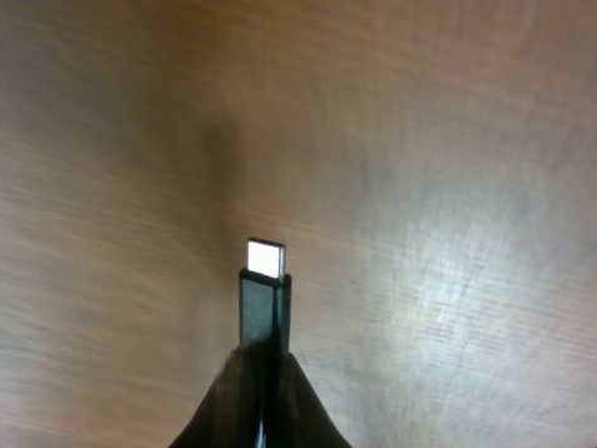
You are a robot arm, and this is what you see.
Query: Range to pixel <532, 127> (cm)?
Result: 8.6
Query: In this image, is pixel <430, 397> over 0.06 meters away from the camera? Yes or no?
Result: yes
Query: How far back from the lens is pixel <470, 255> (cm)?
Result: 10.2
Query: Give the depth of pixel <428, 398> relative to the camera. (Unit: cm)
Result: 12.8
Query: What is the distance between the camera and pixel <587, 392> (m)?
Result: 0.128
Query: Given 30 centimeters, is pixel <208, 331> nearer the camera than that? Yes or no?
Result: yes
